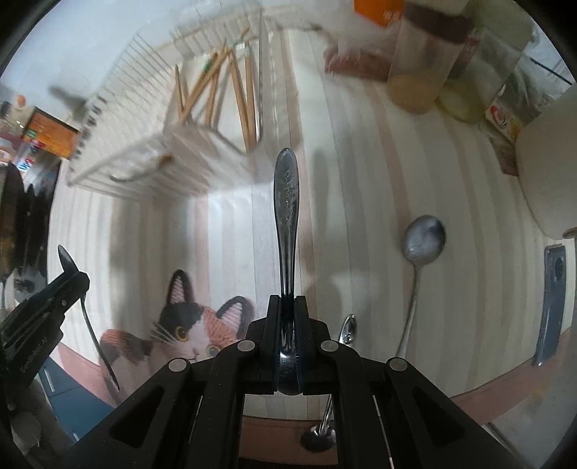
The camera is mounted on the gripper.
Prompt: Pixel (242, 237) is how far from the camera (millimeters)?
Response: 189

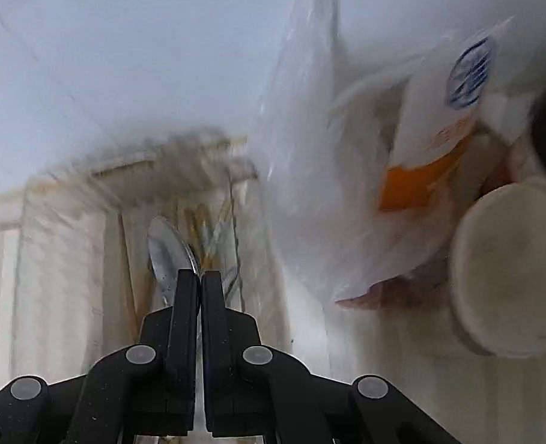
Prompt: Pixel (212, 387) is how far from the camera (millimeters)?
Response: 74

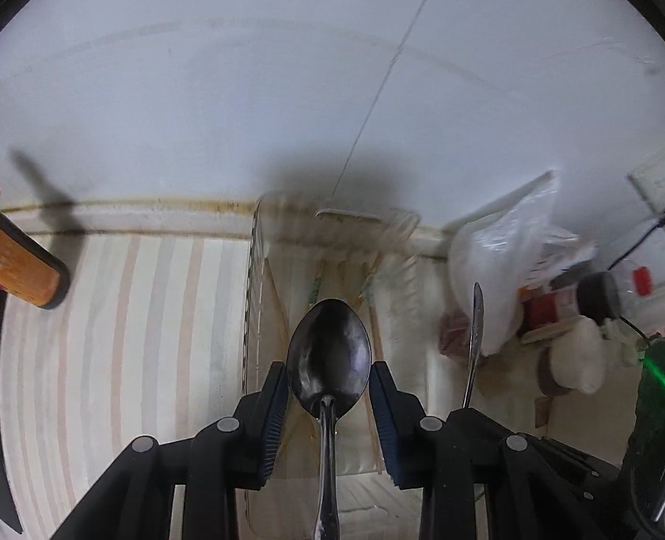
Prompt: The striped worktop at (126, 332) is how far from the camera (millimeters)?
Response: 243

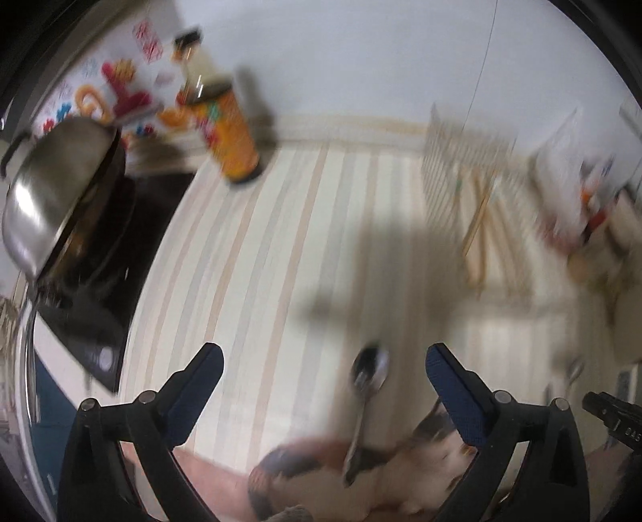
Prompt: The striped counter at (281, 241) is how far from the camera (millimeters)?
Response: 293

